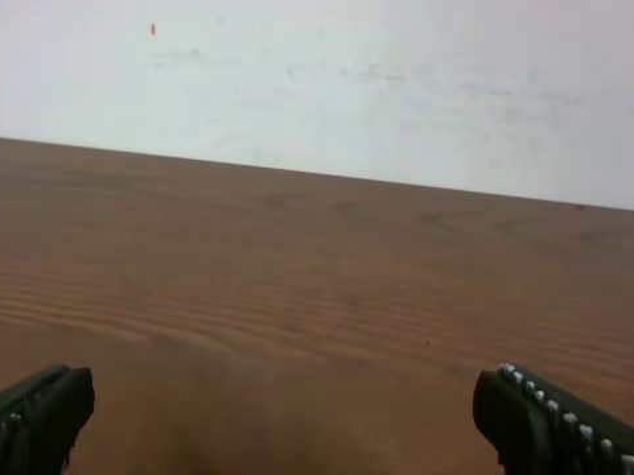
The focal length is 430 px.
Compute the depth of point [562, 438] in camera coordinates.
~0.069 m
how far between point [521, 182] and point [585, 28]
~0.198 m
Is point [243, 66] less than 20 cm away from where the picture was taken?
no
